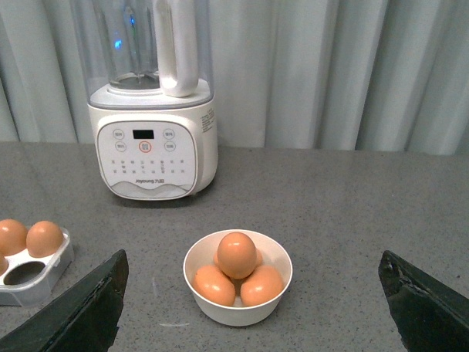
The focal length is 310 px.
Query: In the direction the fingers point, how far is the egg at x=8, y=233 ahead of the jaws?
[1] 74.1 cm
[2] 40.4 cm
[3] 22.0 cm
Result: [3]
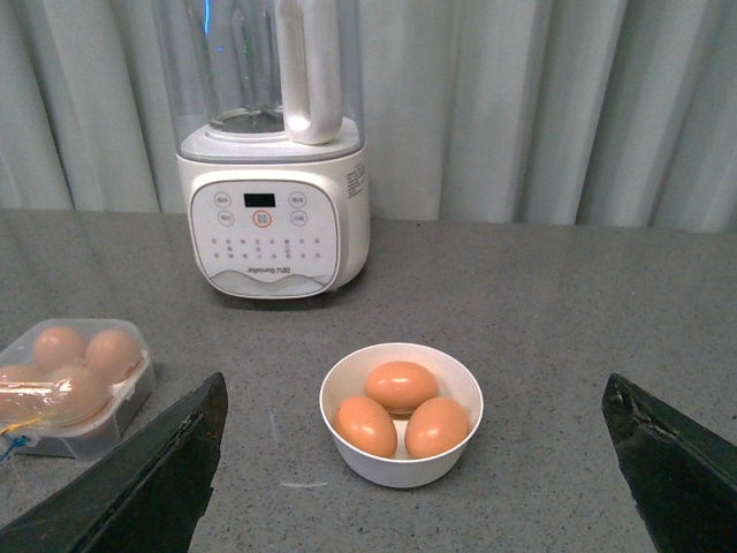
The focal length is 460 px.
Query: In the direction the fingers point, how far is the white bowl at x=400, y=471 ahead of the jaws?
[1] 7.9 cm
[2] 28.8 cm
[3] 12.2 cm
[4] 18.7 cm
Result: [3]
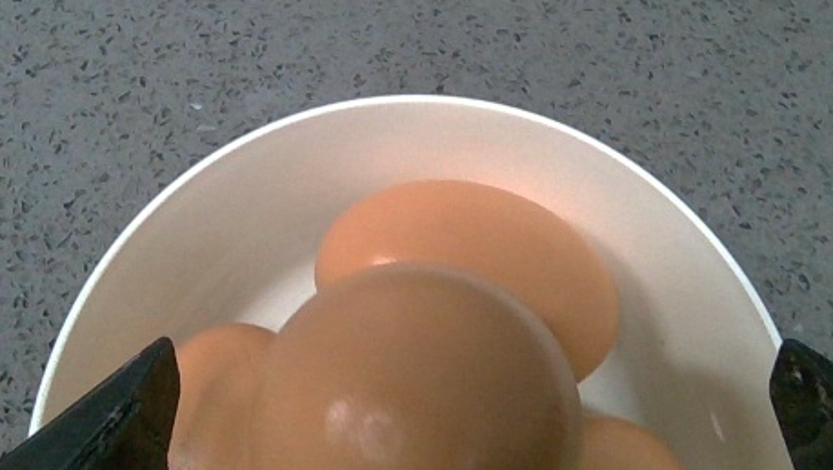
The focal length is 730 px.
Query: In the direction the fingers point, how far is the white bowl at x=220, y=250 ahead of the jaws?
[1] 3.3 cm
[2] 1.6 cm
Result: [1]
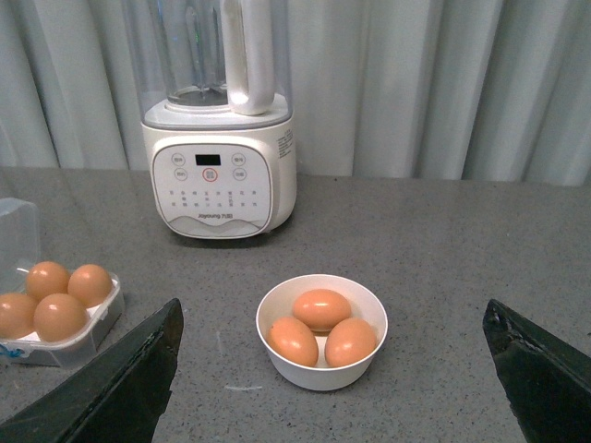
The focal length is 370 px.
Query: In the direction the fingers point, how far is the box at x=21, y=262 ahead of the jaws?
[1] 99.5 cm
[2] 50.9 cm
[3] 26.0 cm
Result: [3]
